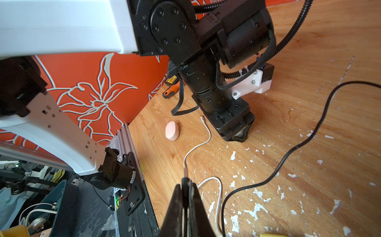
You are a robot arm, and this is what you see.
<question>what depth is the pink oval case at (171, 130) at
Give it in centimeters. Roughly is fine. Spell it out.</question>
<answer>forty-one centimetres</answer>
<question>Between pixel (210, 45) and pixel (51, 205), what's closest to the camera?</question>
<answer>pixel (210, 45)</answer>
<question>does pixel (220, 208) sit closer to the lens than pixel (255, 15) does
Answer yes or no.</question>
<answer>no</answer>
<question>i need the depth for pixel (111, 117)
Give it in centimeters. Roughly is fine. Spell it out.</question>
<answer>sixty-five centimetres</answer>
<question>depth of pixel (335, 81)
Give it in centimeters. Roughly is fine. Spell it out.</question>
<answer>twenty-five centimetres</answer>
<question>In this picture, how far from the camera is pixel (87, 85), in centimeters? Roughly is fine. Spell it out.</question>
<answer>fifty-five centimetres</answer>
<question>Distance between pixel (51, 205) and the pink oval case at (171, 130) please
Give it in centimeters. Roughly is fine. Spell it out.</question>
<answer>sixty-five centimetres</answer>
